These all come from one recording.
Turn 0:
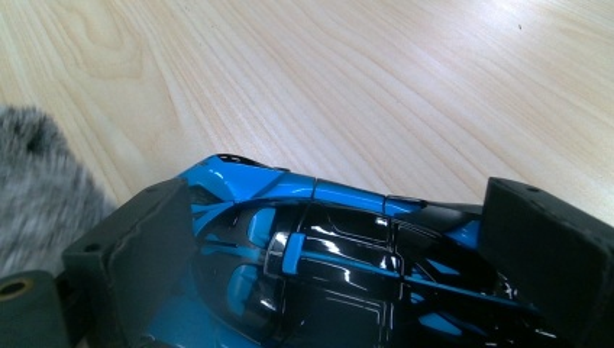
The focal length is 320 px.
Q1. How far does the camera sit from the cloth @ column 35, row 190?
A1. It's roughly 0.13 metres from the lens.

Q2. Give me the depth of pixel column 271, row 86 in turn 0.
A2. Around 0.17 metres.

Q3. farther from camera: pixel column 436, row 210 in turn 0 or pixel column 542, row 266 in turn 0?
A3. It's pixel column 436, row 210 in turn 0.

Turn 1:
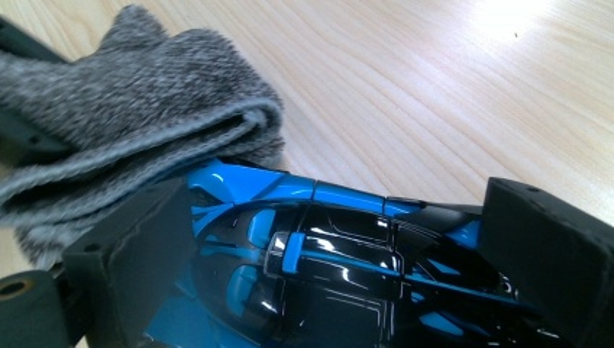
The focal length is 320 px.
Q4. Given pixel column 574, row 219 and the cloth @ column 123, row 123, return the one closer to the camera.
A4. Pixel column 574, row 219.

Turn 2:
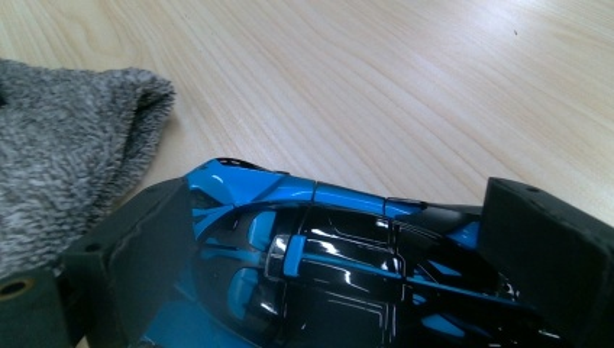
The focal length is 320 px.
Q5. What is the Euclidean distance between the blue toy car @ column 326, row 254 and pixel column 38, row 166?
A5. 0.11 metres or so.

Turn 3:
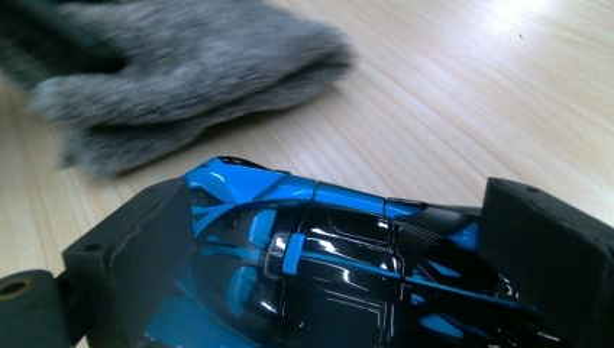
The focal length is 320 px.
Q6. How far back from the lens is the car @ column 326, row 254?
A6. 0.08 metres.

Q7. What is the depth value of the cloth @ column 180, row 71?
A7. 0.13 metres.

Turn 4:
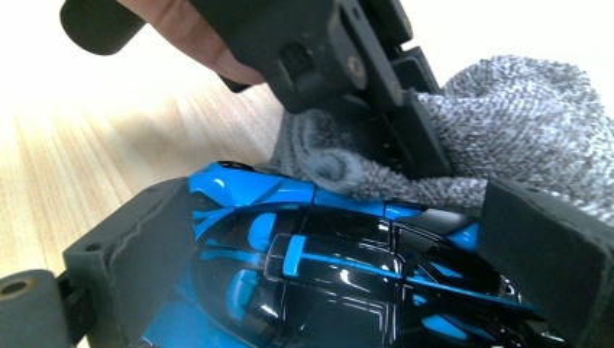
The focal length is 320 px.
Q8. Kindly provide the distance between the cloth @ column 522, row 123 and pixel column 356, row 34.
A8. Roughly 0.07 metres in a straight line.

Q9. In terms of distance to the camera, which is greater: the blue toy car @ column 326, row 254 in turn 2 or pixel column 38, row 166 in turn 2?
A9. Pixel column 38, row 166 in turn 2 lies farther out.

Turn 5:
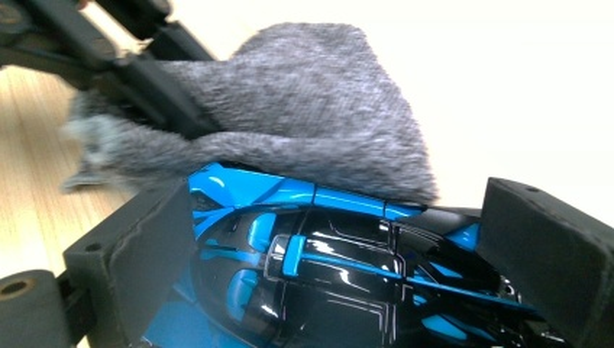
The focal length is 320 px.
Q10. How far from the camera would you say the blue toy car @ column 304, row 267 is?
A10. About 0.08 metres from the camera.

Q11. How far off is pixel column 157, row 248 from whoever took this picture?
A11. The camera is 0.07 metres from pixel column 157, row 248.

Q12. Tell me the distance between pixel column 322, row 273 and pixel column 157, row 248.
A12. Approximately 0.04 metres.

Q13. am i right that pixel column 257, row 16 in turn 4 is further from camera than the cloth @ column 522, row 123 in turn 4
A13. No.

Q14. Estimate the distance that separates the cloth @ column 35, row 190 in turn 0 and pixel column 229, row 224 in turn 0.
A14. Estimated: 0.10 metres.

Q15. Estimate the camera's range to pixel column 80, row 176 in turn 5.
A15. 0.14 metres or so.

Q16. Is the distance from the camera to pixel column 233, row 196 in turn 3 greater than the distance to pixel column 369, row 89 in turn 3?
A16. No.

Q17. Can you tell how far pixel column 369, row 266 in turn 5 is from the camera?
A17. It's about 0.08 metres away.

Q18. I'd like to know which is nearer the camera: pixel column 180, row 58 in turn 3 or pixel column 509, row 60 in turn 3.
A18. It's pixel column 180, row 58 in turn 3.

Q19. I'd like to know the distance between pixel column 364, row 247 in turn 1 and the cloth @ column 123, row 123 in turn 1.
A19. I get 0.09 metres.

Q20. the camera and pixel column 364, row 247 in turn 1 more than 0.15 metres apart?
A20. No.

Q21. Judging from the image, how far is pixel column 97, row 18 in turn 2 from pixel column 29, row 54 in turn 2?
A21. Around 0.05 metres, point to point.

